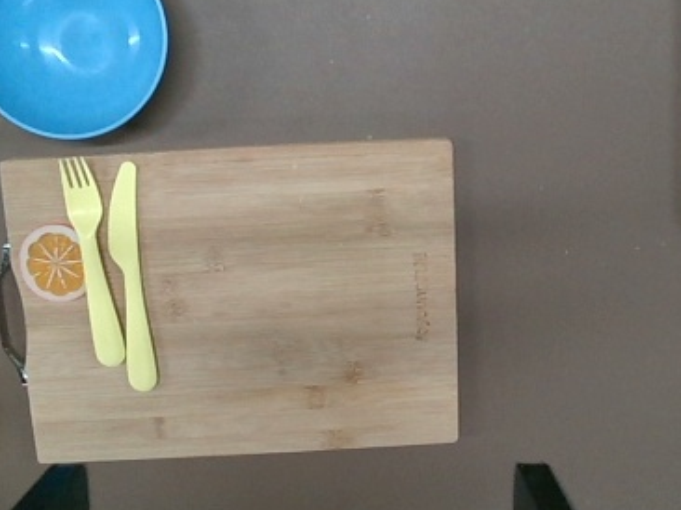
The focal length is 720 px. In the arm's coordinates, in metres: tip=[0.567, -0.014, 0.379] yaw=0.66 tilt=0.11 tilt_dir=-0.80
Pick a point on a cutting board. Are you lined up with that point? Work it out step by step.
Cutting board: pixel (298, 263)
Where the gripper would land: (327, 194)
Error right in the picture ≈ -0.023 m
Error up in the picture ≈ -0.051 m
Picture right, in the arm's axes = (cos(yaw), sin(yaw)) = (cos(0.66), sin(0.66)) = (0.790, 0.613)
Picture up, in the arm's axes = (-sin(yaw), cos(yaw)) = (-0.613, 0.790)
Move = error right * picture right + error up * picture up = -0.023 * (0.790, 0.613) + (-0.051) * (-0.613, 0.790) = (0.013, -0.054) m
Goal = tip + move = (0.567, -0.014) + (0.013, -0.054) = (0.580, -0.068) m
Length of the move = sqrt(0.013^2 + (-0.054)^2) = 0.056 m
Lined up (within 0.02 m)? 0.056 >= 0.02, so no
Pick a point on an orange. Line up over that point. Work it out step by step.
Orange: pixel (51, 255)
Where the gripper would land: (327, 194)
Error right in the picture ≈ -0.204 m
Error up in the picture ≈ -0.040 m
Picture right, in the arm's axes = (cos(yaw), sin(yaw)) = (cos(0.66), sin(0.66)) = (0.790, 0.613)
Picture up, in the arm's axes = (-sin(yaw), cos(yaw)) = (-0.613, 0.790)
Move = error right * picture right + error up * picture up = -0.204 * (0.790, 0.613) + (-0.040) * (-0.613, 0.790) = (-0.137, -0.157) m
Goal = tip + move = (0.567, -0.014) + (-0.137, -0.157) = (0.430, -0.171) m
Length of the move = sqrt((-0.137)^2 + (-0.157)^2) = 0.208 m
Lined up to begin with (within 0.02 m)? 0.208 >= 0.02, so no
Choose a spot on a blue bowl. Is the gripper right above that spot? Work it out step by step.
Blue bowl: pixel (64, 32)
Where the gripper would land: (327, 194)
Error right in the picture ≈ -0.182 m
Error up in the picture ≈ 0.120 m
Picture right, in the arm's axes = (cos(yaw), sin(yaw)) = (cos(0.66), sin(0.66)) = (0.790, 0.613)
Picture up, in the arm's axes = (-sin(yaw), cos(yaw)) = (-0.613, 0.790)
Move = error right * picture right + error up * picture up = -0.182 * (0.790, 0.613) + 0.120 * (-0.613, 0.790) = (-0.217, -0.017) m
Goal = tip + move = (0.567, -0.014) + (-0.217, -0.017) = (0.350, -0.031) m
Length of the move = sqrt((-0.217)^2 + (-0.017)^2) = 0.218 m
Lined up (within 0.02 m)? 0.218 >= 0.02, so no
